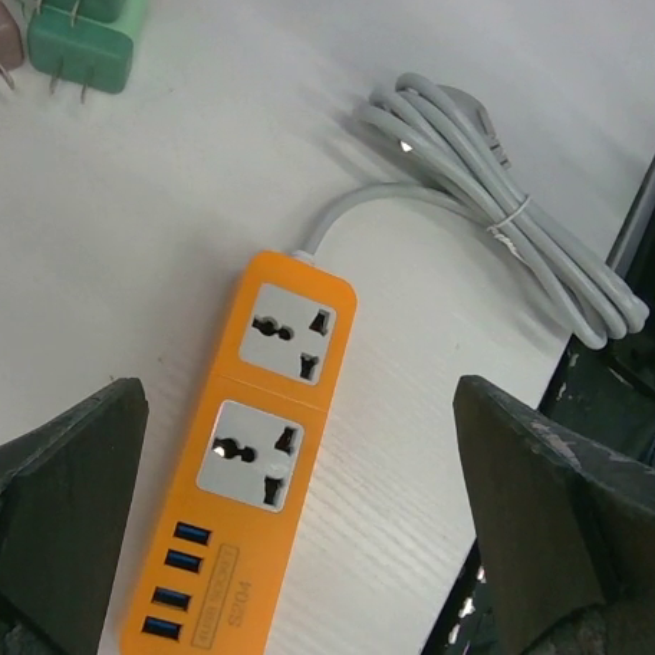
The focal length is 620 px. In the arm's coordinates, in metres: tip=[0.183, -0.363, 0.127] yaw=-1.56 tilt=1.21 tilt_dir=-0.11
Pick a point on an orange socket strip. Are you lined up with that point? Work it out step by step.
Orange socket strip: at (201, 608)
Where the gripper would land if it went straight down: (230, 432)
Offset right in the picture: about -0.008 m
Offset up in the picture: about -0.059 m
Picture right, in the arm's axes = (cos(yaw), sin(yaw)) = (cos(-1.56), sin(-1.56)) = (0.011, -1.000)
Picture up, in the arm's axes = (-sin(yaw), cos(yaw)) = (1.000, 0.011)
Move = offset right * picture right + offset up * picture up = -0.008 * (0.011, -1.000) + (-0.059) * (1.000, 0.011) = (-0.059, 0.007) m
New position = tip + move = (0.183, -0.363) + (-0.059, 0.007) = (0.124, -0.356) m
Distance to move = sqrt((-0.059)^2 + 0.007^2) = 0.059 m
Lined up (within 0.02 m)? 0.059 >= 0.02, so no
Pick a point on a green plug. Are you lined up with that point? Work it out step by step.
Green plug: at (79, 50)
Where the gripper would land if it went straight down: (230, 432)
Offset right in the picture: about -0.068 m
Offset up in the picture: about 0.157 m
Picture right, in the arm's axes = (cos(yaw), sin(yaw)) = (cos(-1.56), sin(-1.56)) = (0.011, -1.000)
Picture up, in the arm's axes = (-sin(yaw), cos(yaw)) = (1.000, 0.011)
Move = offset right * picture right + offset up * picture up = -0.068 * (0.011, -1.000) + 0.157 * (1.000, 0.011) = (0.156, 0.070) m
New position = tip + move = (0.183, -0.363) + (0.156, 0.070) = (0.339, -0.293) m
Distance to move = sqrt(0.156^2 + 0.070^2) = 0.171 m
Lined up (within 0.02 m)? 0.171 >= 0.02, so no
